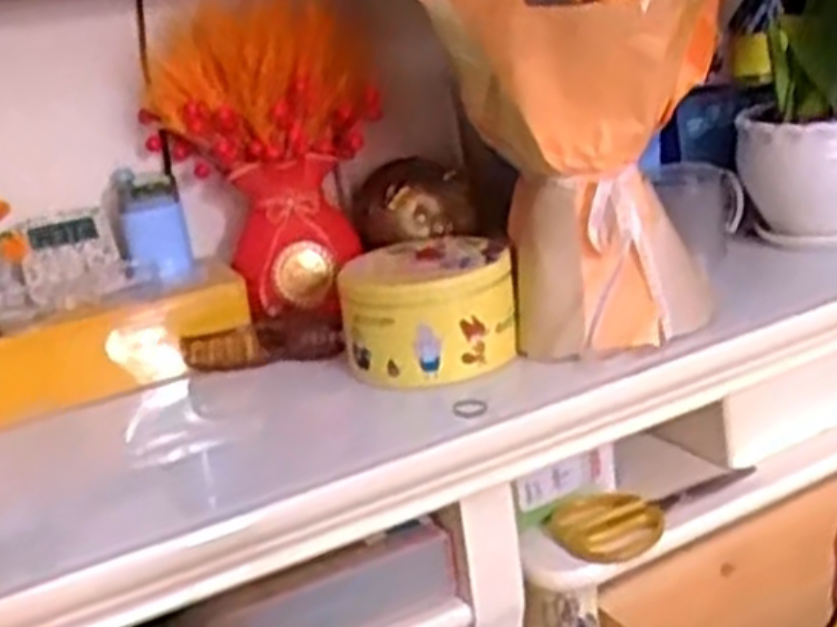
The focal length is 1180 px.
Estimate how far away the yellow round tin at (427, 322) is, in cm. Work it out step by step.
Edge pixels: (341, 312), (516, 312)
Physical size ≈ 13.5 cm
Size in pixels = 516 - 341 = 175 px
Depth = focal length × physical size / size in pixels = 1180 × 13.5 / 175 = 91.0 cm
